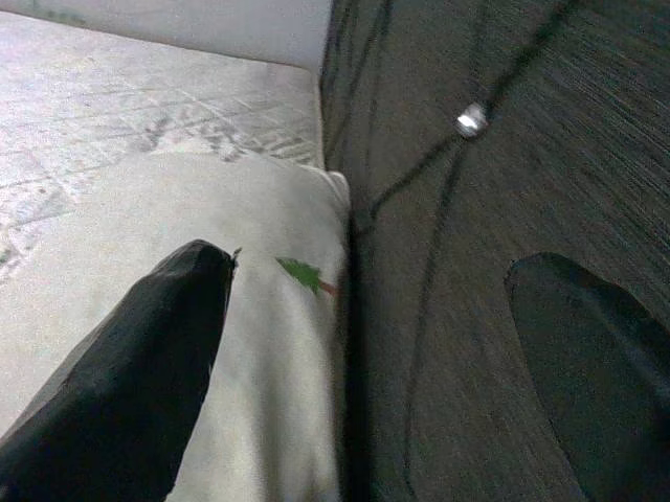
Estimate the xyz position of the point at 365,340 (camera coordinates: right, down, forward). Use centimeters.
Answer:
(2.6, 7.9, 36.2)

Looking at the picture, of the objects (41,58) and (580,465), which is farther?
(41,58)

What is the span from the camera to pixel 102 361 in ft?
0.194

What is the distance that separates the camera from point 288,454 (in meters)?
0.255

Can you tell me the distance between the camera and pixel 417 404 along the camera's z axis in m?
0.242

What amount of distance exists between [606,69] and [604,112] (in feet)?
0.049

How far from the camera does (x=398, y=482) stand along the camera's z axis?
0.836 feet

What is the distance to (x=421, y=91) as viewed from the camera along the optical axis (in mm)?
309

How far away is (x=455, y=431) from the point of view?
0.197 metres

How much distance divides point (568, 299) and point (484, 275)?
116 mm

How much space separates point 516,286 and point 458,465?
13.1 centimetres

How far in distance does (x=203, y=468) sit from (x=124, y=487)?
20.2 cm

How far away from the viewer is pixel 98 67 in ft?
3.288

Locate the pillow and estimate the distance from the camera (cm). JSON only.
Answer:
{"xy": [262, 313], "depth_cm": 31.9}

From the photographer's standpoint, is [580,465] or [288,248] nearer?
[580,465]

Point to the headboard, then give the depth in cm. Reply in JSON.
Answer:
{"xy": [472, 208], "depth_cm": 20.9}

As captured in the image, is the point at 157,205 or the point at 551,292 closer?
the point at 551,292

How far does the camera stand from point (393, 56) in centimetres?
40.2

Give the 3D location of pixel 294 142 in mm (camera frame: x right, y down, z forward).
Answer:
(-84, -220, 891)
